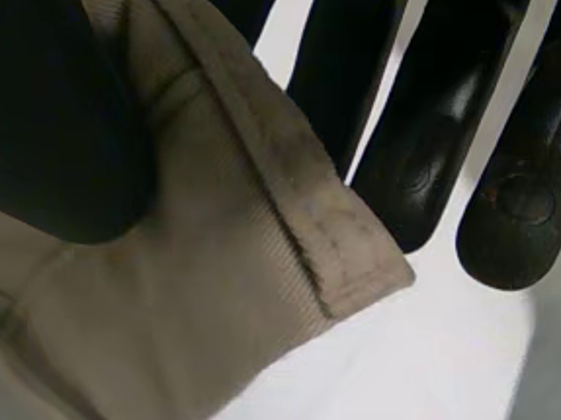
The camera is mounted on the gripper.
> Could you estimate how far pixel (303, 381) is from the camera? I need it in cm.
37.1 cm
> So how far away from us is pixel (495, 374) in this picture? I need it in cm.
54.6 cm
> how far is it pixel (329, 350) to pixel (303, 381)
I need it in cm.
2.5 cm
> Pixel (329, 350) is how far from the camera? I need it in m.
0.388 m
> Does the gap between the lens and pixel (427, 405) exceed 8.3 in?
Yes
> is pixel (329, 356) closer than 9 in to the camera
No
